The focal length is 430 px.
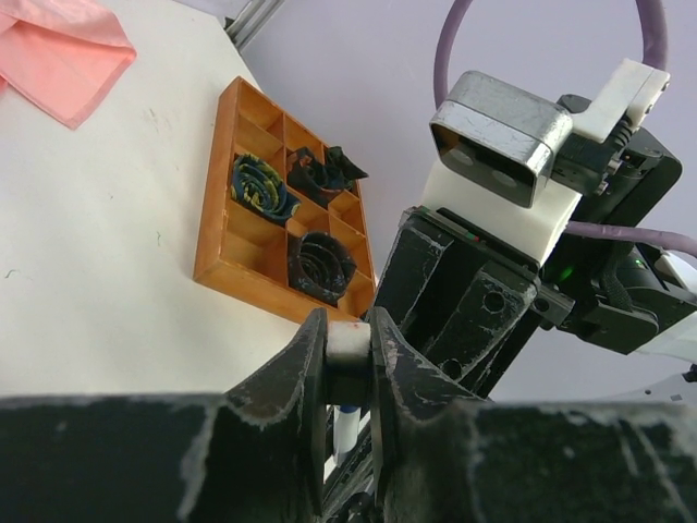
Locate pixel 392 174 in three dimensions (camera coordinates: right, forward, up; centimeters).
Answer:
(6.8, 77.0, 15.5)

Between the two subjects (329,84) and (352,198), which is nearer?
(352,198)

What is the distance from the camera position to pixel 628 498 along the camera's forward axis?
0.029 metres

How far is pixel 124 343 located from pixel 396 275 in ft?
0.928

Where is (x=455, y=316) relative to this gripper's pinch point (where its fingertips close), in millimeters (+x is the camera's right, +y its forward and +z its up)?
(42, 17, -3)

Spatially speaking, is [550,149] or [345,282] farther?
[345,282]

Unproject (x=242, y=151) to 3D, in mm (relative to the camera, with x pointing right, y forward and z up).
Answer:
(-161, 606, 155)

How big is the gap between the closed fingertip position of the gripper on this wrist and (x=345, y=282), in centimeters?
39.1

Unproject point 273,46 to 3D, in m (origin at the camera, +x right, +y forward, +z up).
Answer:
(-0.155, 0.807, 0.410)

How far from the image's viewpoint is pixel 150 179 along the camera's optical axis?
18.33 inches

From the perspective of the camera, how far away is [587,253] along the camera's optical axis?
0.796 ft

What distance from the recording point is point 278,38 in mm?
801

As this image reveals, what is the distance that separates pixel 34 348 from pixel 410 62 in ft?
2.151

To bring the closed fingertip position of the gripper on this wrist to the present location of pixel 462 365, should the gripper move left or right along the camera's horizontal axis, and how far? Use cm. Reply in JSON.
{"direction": "right", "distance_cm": 4.5}

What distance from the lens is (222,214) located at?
0.456m

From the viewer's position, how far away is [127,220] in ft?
1.368

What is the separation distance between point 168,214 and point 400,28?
50.2cm

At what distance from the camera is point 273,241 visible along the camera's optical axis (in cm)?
53.2

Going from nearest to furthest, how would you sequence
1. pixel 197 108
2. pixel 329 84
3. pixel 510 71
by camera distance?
1. pixel 197 108
2. pixel 510 71
3. pixel 329 84

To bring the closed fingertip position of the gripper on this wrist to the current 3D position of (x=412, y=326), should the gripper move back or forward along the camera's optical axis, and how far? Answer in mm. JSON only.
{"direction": "forward", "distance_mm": 42}

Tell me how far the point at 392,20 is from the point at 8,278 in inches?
25.92

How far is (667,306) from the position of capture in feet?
0.819

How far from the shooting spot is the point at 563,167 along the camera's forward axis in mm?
142

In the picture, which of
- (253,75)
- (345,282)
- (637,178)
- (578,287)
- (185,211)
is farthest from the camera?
(253,75)

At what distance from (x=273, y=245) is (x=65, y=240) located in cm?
22.4

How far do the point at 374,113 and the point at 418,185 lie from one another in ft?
0.498

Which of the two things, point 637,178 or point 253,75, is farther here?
point 253,75
